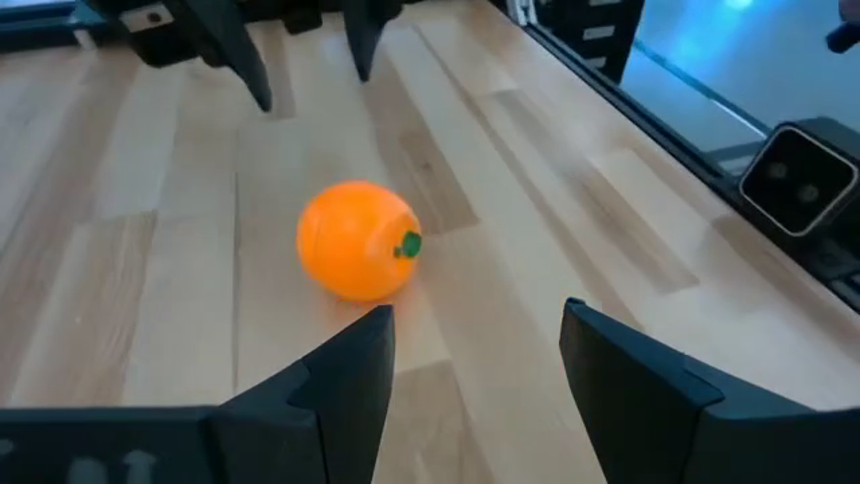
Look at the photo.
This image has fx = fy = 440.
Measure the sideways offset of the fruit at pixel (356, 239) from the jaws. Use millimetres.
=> left 43 mm
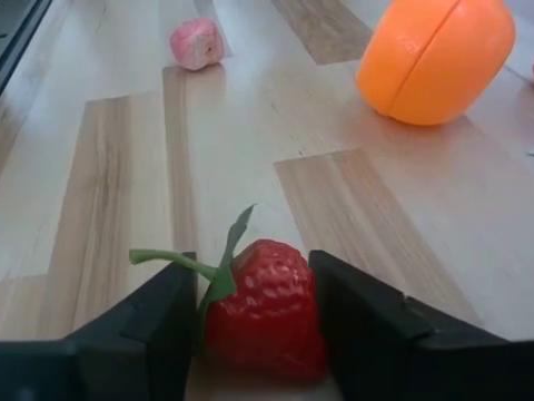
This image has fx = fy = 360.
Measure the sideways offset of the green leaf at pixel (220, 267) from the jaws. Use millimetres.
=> left 10 mm
